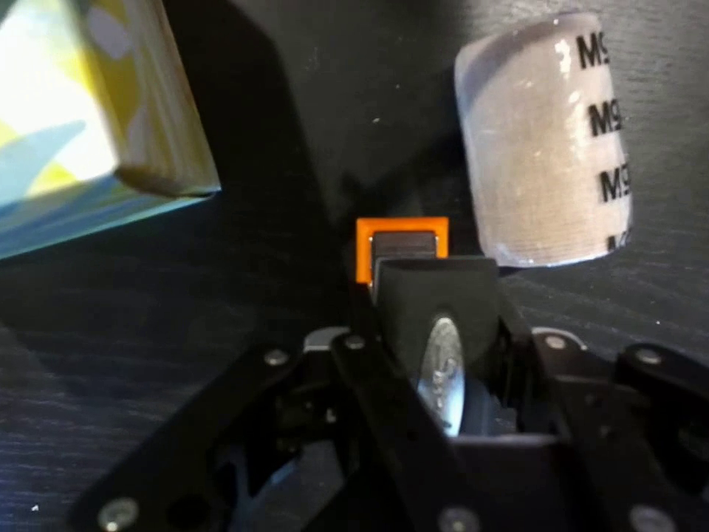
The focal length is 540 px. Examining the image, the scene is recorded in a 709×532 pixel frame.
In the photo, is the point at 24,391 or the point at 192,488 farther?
the point at 24,391

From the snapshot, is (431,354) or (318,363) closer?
(318,363)

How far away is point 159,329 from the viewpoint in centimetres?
21.4

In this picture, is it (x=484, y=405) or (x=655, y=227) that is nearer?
(x=484, y=405)

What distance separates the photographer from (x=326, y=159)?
0.705 feet

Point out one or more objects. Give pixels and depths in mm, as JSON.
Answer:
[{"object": "stapler", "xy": [439, 299], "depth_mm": 153}]

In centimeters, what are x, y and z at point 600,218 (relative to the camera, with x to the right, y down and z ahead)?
(7.8, -1.5, 17.8)

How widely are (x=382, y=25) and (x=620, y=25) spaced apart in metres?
0.096

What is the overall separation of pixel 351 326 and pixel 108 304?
0.393ft

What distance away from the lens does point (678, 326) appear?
240mm

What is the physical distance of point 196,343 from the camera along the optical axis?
21.7 centimetres

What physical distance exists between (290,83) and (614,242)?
129 millimetres

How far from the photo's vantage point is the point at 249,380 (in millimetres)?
110

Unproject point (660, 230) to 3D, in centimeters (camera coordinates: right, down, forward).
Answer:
(12.8, -1.5, 23.4)

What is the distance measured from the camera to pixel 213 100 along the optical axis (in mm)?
207

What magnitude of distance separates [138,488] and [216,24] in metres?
0.177

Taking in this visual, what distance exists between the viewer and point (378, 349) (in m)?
0.127

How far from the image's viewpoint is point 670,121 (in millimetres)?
229
